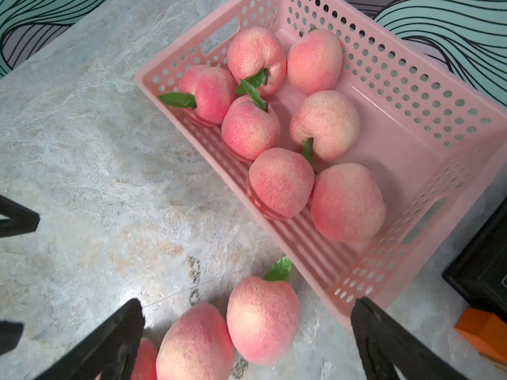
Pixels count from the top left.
Projected onto the approach axis, the distance from the fingertips to the shallow pink perforated plastic basket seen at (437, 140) comes to 21.1 cm.
The separation between the fingertips and the peach seen at (349, 205) measures 15.9 cm.
With the gripper as reference, the shallow pink perforated plastic basket sits to the right.
